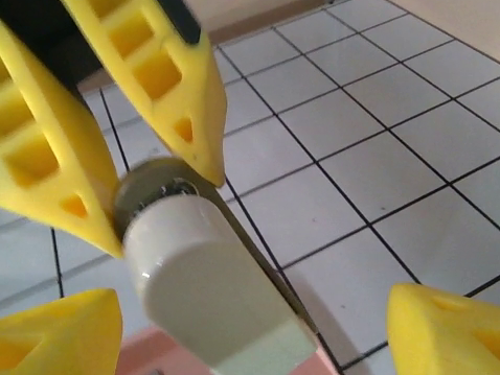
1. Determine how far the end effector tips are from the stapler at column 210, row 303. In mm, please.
15
